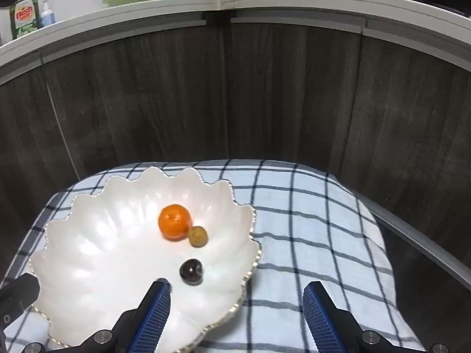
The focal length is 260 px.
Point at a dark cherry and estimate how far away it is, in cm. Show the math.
Position in the image: (191, 268)
Endpoints: (191, 258), (191, 285)
Size in pixels = 285 - 258 = 27 px
Physical size ≈ 3.2 cm
Depth = focal length * physical size / size in pixels = 260 * 3.2 / 27 = 30.8 cm
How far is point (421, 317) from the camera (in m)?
0.46
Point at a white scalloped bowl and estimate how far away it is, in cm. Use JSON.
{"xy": [102, 256], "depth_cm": 33.0}
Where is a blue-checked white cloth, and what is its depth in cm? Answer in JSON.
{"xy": [315, 232], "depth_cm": 35.6}
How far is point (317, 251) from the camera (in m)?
0.33
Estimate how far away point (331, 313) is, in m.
0.09
